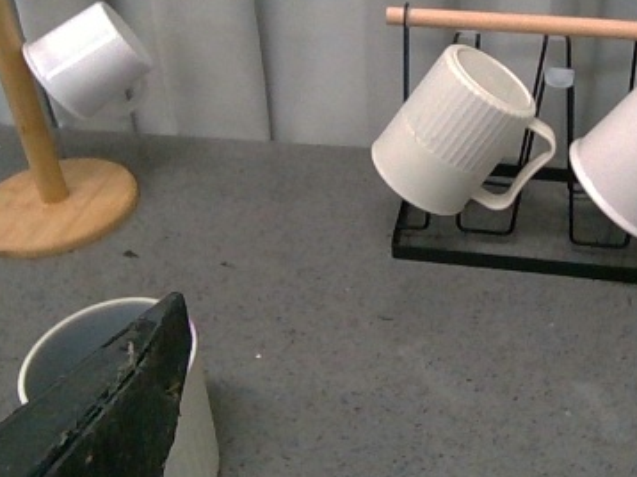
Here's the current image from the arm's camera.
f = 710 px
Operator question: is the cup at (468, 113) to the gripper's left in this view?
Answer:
No
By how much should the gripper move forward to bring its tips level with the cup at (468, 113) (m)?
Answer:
About 0.332 m.
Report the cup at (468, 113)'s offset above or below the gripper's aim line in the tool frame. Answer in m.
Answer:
0.136 m down.
